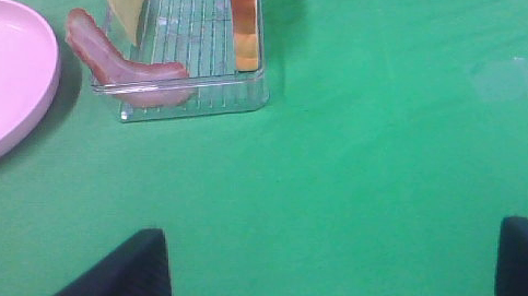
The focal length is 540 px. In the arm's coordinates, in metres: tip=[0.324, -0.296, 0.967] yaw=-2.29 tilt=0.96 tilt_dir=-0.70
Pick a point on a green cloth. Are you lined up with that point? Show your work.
Green cloth: pixel (455, 94)
Going straight down, the gripper lands: below the image
Gap right in the image ~ 0.113 m
Gap up in the image ~ 0.237 m
Image right, in the arm's axes = (cos(yaw), sin(yaw)) = (cos(-2.29), sin(-2.29)) = (-0.659, -0.752)
Image up, in the arm's axes = (-sin(yaw), cos(yaw)) = (0.752, -0.659)
Move = gap right * image right + gap up * image up = 0.113 * (-0.659, -0.752) + 0.237 * (0.752, -0.659) = (0.104, -0.241) m
Goal = tip + move = (0.324, -0.296) + (0.104, -0.241) = (0.428, -0.537) m
Distance to move = sqrt(0.104**2 + (-0.241)**2) = 0.262 m
Lined up (within 0.02 m)? 0.262 >= 0.02, so no
